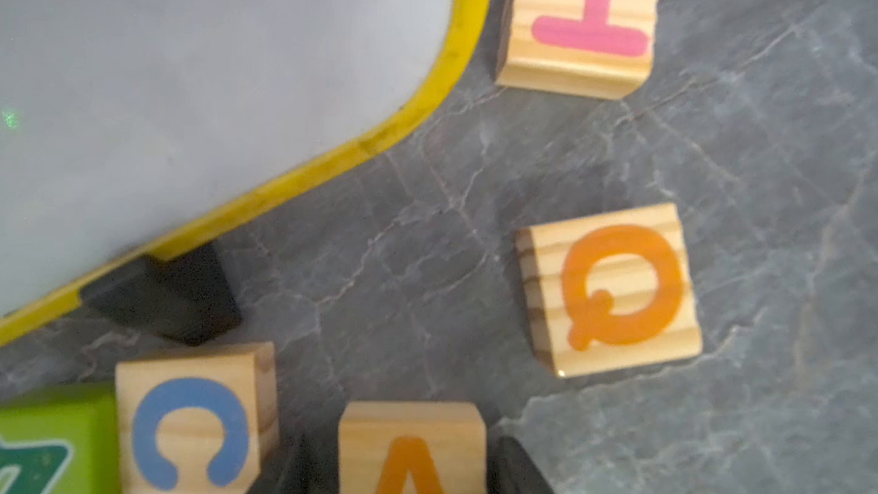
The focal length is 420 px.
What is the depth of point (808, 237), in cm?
9.8
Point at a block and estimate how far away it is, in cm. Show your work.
Position in the image: (579, 19)
Endpoints: (507, 3), (656, 19)
Span in pixels = √((656 − 507)² + (19 − 3)²) = 150 px
Real span ≈ 3.1 cm
Depth = focal length × real span ÷ span in pixels = 420 × 3.1 ÷ 150 = 8.7 cm
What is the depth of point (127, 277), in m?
0.074
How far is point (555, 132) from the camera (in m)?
0.101
